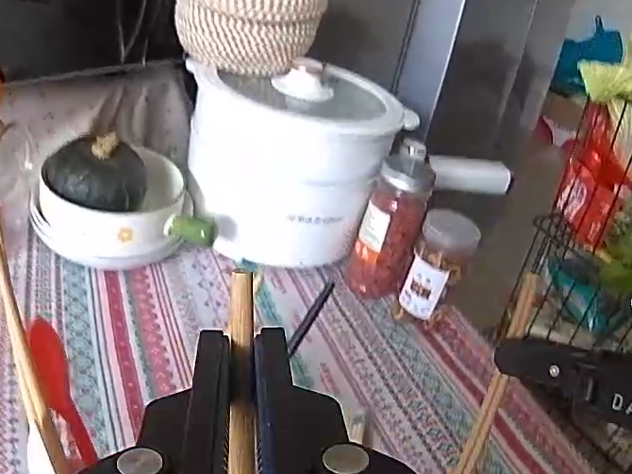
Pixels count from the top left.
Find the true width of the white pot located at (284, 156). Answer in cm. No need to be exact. 21cm
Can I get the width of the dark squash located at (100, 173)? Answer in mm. 107mm
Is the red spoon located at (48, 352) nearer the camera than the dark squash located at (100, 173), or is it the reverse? the red spoon
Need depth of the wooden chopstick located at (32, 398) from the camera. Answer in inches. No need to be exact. 10in
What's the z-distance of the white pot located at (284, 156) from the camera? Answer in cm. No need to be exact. 56cm
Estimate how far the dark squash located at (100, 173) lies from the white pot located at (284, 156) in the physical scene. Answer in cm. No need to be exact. 18cm
